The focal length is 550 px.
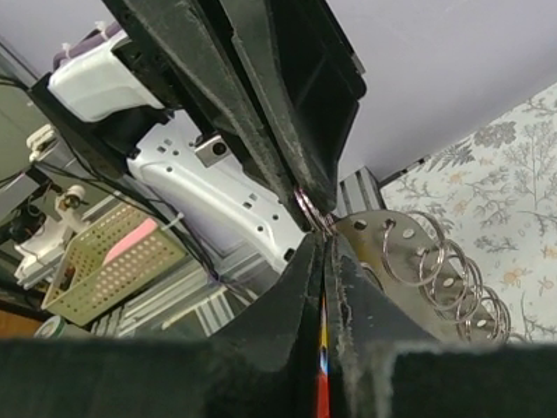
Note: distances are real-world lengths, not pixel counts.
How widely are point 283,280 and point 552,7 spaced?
77.4 centimetres

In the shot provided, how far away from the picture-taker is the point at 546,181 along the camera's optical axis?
1.966ft

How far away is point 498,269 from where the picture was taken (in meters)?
0.56

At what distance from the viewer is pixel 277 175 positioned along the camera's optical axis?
0.16 meters

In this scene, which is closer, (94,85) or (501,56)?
(94,85)

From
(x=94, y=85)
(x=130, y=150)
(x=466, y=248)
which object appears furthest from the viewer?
(x=466, y=248)

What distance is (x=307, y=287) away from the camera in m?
0.10

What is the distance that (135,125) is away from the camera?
0.55 metres

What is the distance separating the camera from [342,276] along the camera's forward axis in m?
0.11

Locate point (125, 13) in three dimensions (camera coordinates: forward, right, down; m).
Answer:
(0.201, -0.055, -0.071)

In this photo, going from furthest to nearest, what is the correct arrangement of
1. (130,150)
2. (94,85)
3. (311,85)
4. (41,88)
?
(130,150), (41,88), (94,85), (311,85)

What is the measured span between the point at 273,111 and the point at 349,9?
2.005 ft

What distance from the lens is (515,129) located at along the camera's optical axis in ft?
2.28

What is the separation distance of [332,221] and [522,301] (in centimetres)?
43.0

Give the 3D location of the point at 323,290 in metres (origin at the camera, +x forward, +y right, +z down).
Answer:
(0.108, 0.009, 0.016)

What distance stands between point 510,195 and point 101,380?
25.58 inches

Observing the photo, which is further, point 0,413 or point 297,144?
point 297,144

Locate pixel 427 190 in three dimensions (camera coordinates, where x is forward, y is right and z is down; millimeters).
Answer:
(722, 201, -25)

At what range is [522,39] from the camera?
2.432 feet

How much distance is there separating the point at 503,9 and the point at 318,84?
64.1cm

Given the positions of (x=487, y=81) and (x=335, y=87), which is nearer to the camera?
(x=335, y=87)

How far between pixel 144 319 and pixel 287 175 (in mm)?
858

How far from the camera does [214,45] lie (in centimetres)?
17.6
